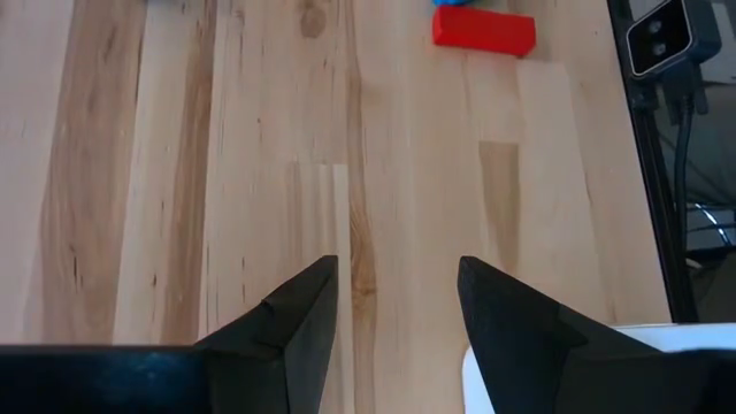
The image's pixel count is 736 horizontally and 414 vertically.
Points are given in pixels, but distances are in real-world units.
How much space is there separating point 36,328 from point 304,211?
156mm

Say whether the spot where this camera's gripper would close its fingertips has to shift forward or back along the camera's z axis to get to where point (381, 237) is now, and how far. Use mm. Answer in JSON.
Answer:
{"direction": "forward", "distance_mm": 132}

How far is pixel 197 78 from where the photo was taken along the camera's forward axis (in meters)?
0.243

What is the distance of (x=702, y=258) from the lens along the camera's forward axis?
0.915 feet

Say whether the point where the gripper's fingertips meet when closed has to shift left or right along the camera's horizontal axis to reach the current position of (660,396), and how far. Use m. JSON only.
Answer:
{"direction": "right", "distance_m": 0.025}

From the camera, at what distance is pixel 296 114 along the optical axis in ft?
0.819

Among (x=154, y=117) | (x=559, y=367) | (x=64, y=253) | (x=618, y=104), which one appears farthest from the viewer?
(x=618, y=104)

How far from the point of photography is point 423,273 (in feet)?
0.792

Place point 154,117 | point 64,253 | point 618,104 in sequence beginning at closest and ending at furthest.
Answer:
1. point 64,253
2. point 154,117
3. point 618,104

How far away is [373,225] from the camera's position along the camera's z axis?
0.795 ft

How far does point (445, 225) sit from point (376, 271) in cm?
5.6

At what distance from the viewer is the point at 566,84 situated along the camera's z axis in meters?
0.292

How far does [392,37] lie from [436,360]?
22.7cm

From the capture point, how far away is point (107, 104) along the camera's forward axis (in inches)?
9.05

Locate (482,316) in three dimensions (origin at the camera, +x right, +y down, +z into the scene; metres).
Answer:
(0.027, 0.026, 0.090)

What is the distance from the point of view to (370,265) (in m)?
0.237

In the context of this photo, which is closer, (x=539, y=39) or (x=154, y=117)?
(x=154, y=117)

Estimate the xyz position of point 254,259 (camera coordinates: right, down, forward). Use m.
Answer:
(-0.070, 0.030, 0.226)

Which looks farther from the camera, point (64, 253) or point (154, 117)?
point (154, 117)

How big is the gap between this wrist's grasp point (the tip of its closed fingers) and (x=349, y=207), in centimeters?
13.6

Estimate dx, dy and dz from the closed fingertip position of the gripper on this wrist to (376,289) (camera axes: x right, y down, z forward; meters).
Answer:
(-0.006, 0.030, 0.125)

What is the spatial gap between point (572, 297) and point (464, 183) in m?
0.108

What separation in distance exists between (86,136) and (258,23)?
132 mm

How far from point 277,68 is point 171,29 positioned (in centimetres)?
7.4

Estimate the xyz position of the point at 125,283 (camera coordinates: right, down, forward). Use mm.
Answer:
(-140, 42, 210)

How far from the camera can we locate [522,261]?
0.836 ft

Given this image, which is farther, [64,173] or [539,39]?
[539,39]
